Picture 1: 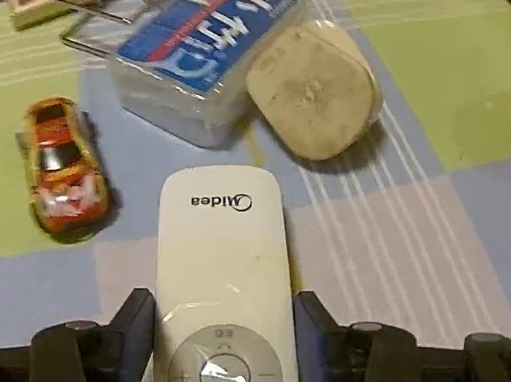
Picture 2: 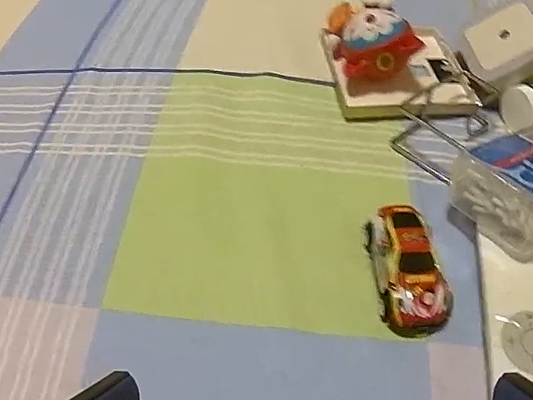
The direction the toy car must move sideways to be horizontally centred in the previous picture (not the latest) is right.
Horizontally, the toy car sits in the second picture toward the right.
